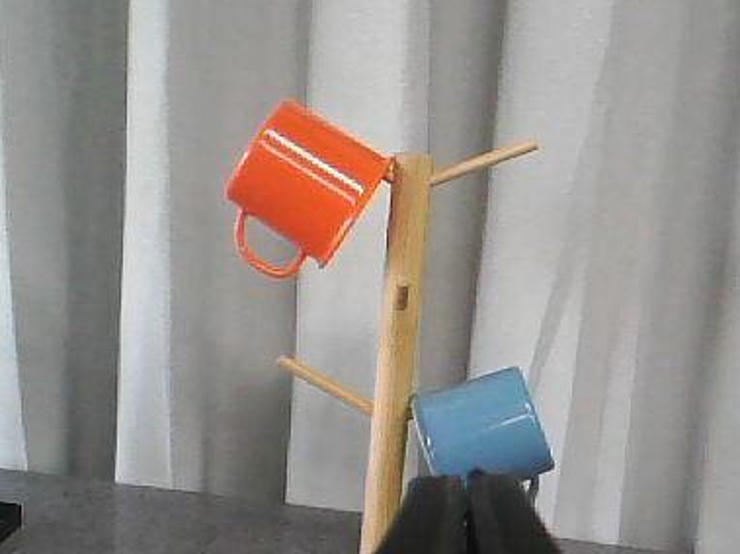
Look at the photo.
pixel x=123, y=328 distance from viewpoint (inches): 30
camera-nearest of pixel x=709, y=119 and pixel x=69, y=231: pixel x=709, y=119
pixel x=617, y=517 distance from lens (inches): 28
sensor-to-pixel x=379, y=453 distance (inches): 22
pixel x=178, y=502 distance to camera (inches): 29
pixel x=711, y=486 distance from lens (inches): 27
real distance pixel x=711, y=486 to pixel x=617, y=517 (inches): 3
